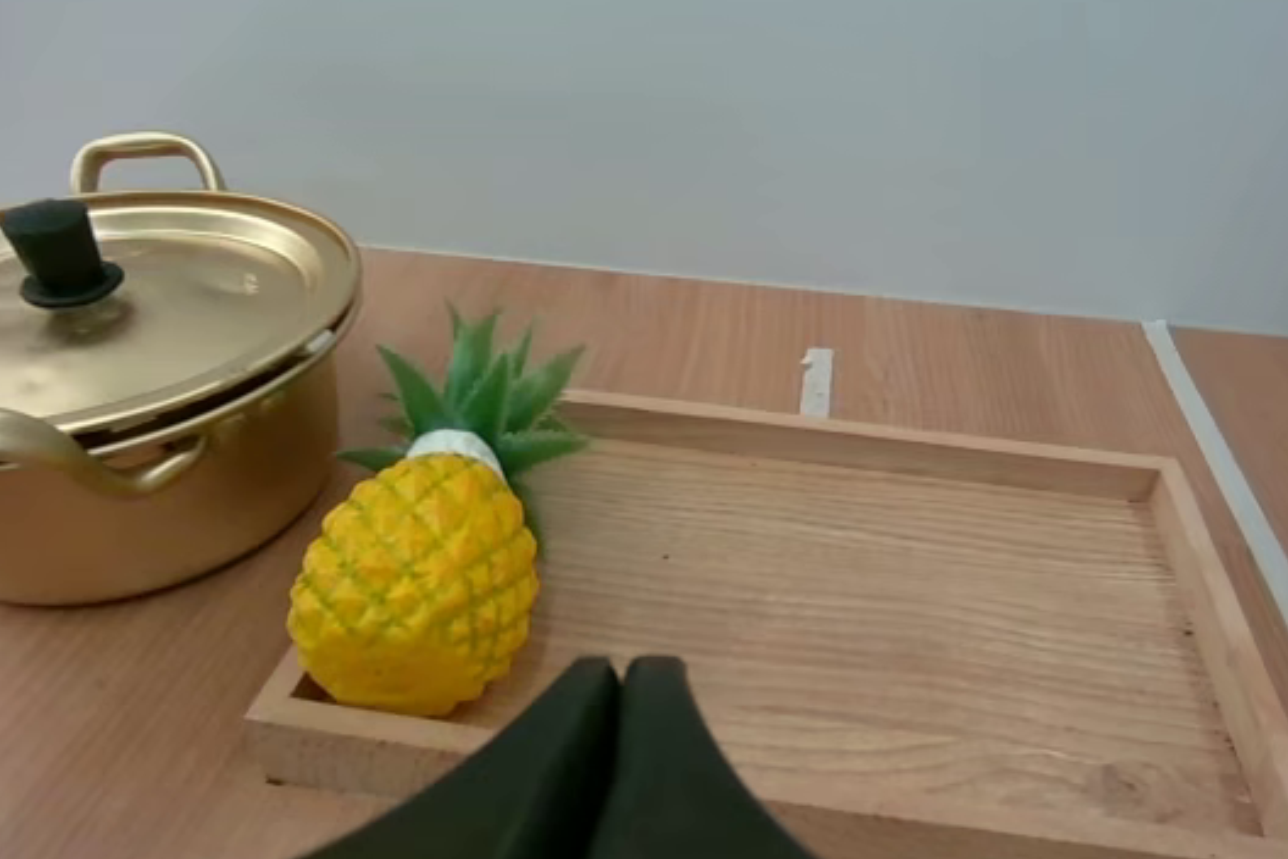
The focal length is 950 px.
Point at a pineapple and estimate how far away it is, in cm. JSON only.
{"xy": [415, 591], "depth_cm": 21.6}
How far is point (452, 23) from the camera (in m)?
0.43
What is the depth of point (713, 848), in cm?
6.9
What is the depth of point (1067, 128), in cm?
42.2
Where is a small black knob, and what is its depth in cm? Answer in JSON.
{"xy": [52, 237], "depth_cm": 27.5}
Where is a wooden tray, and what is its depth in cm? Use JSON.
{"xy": [974, 657], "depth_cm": 27.7}
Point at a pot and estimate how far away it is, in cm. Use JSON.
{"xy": [145, 340], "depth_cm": 27.7}
